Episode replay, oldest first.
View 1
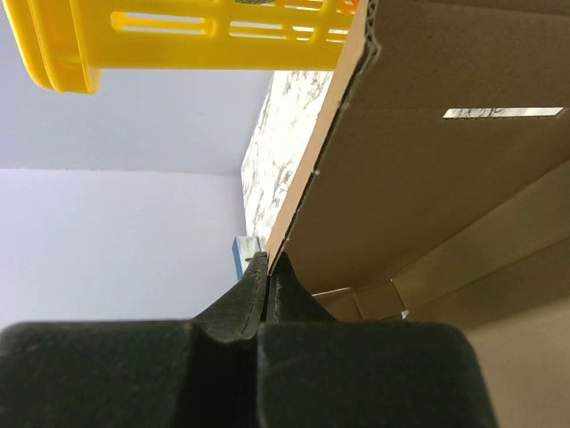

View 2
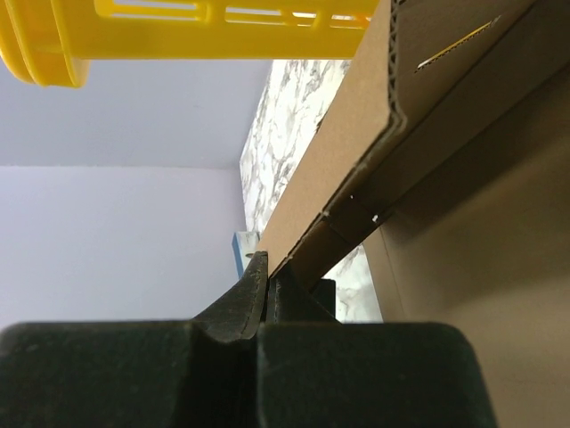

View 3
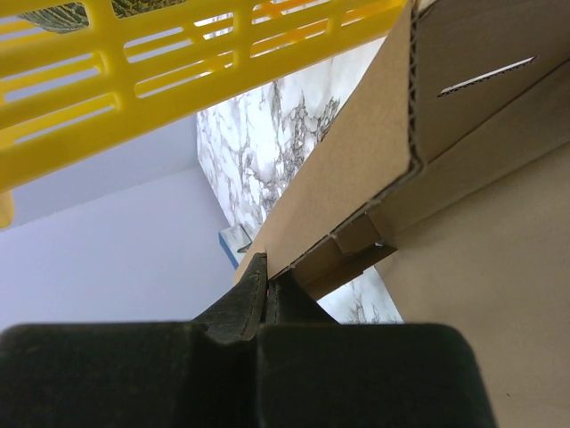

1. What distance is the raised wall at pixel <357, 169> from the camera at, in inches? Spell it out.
three inches
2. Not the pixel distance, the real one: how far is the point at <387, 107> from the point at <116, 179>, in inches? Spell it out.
thirty-three inches
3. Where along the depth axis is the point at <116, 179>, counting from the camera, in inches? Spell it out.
thirty-one inches
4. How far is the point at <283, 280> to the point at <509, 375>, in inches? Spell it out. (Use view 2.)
seven inches
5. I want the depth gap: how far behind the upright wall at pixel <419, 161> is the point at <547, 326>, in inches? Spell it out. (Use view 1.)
two inches
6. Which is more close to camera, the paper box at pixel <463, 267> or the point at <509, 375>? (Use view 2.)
the point at <509, 375>
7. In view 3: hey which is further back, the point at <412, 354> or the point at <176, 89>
the point at <176, 89>
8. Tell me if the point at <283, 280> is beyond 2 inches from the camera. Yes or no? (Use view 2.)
yes
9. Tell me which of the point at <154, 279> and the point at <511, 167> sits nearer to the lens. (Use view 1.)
the point at <511, 167>
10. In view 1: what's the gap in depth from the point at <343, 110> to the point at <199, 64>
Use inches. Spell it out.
three inches
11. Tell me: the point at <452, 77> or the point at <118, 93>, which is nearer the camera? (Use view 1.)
the point at <452, 77>
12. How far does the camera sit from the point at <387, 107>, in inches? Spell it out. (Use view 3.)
three inches
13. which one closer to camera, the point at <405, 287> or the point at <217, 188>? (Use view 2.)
the point at <405, 287>
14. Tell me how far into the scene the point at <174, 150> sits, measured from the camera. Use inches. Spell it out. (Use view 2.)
thirty-two inches
